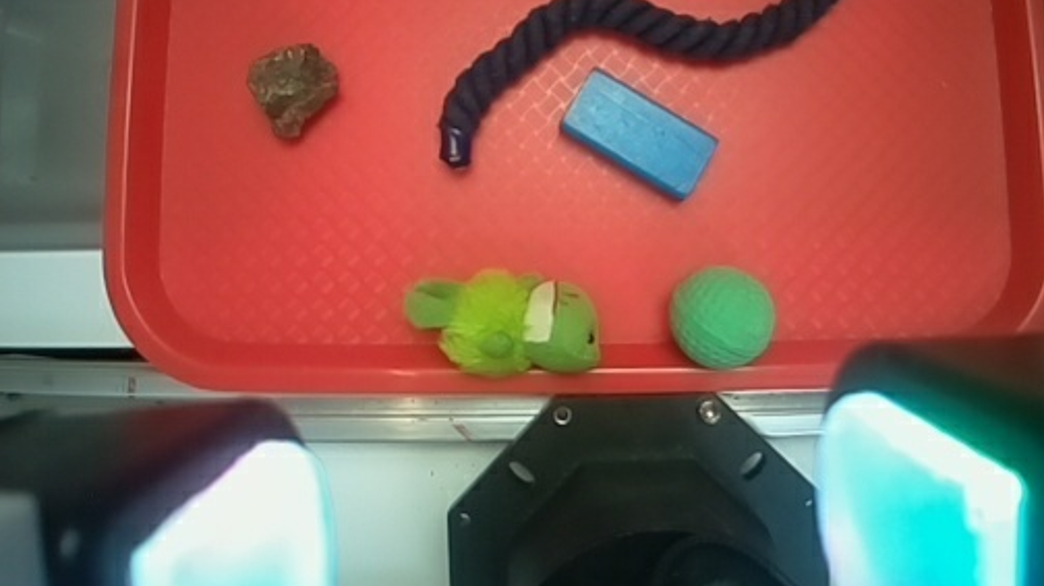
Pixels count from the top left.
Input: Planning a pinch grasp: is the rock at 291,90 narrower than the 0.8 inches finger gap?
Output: no
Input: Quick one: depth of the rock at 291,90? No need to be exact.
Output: The camera is 11 inches from the rock at 291,90.
